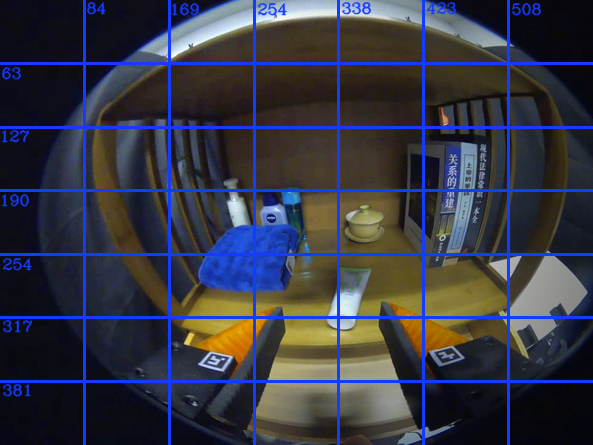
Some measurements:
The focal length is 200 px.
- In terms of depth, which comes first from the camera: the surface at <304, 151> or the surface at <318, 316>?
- The surface at <318, 316>
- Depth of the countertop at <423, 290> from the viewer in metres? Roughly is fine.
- Around 0.26m
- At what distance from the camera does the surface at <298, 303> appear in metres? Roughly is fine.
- Around 0.30m
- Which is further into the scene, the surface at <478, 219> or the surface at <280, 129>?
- The surface at <280, 129>
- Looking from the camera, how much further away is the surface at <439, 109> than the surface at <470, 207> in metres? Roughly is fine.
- Around 0.08m
